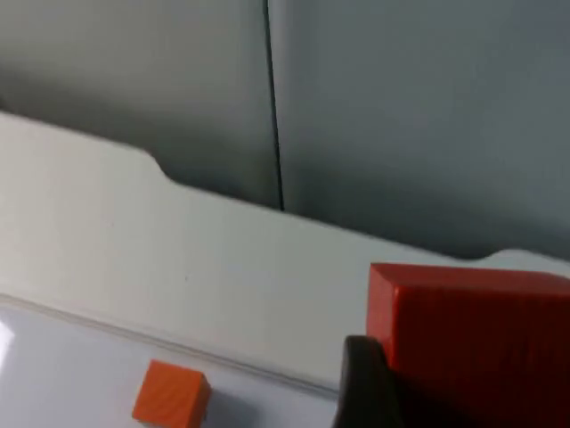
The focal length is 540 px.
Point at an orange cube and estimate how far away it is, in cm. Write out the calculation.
Position in the image: (175, 392)
Endpoints: (140, 388), (206, 406)
Span in the image = sqrt((206 - 140)^2 + (406 - 388)^2) = 68 px
True span: about 6.5 cm
Depth = focal length * true span / span in the image = 540 * 6.5 / 68 = 51.6 cm
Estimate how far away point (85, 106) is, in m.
0.658
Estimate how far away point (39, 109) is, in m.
0.702
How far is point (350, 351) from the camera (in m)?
0.108
